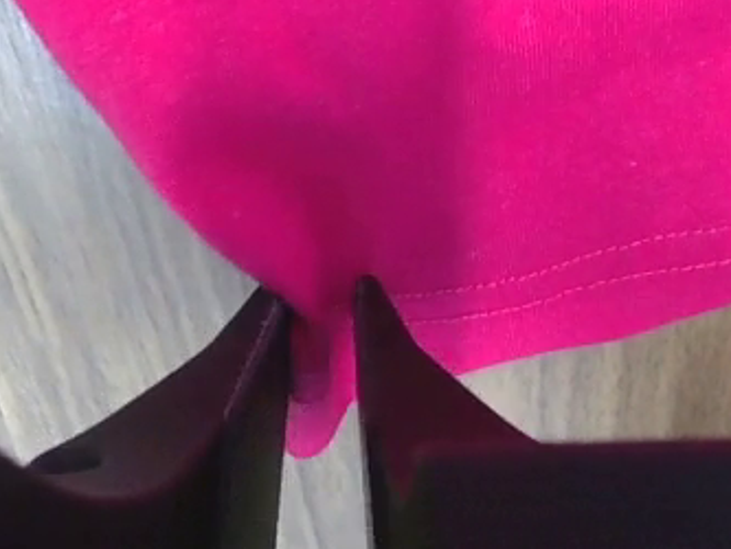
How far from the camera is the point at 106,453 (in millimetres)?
77

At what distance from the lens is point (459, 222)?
5.67 inches

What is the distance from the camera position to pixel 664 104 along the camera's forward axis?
0.134 metres

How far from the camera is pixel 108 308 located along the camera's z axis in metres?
0.155

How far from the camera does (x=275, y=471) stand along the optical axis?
4.66 inches

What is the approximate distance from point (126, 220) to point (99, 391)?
0.041 meters

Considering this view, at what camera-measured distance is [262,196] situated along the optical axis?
0.140m

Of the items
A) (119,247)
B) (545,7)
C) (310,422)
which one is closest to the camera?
(545,7)

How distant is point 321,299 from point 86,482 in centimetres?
8.5

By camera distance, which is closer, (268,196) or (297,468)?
(268,196)

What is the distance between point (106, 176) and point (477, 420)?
7.9cm

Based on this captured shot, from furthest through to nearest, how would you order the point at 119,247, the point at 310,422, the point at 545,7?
the point at 310,422
the point at 119,247
the point at 545,7

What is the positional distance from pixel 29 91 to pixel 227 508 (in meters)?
0.079

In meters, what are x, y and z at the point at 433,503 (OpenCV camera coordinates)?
(0.003, 0.009, 0.034)

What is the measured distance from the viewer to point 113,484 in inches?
2.64

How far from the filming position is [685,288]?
0.155 m

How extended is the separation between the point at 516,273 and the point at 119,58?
0.076 m

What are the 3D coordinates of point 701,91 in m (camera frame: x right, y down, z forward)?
(0.053, -0.029, 0.133)

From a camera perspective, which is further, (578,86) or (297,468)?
(297,468)

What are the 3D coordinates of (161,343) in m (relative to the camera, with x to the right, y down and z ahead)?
(-0.038, 0.013, 0.161)

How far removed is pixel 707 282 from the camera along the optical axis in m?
0.155

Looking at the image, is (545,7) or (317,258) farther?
(317,258)
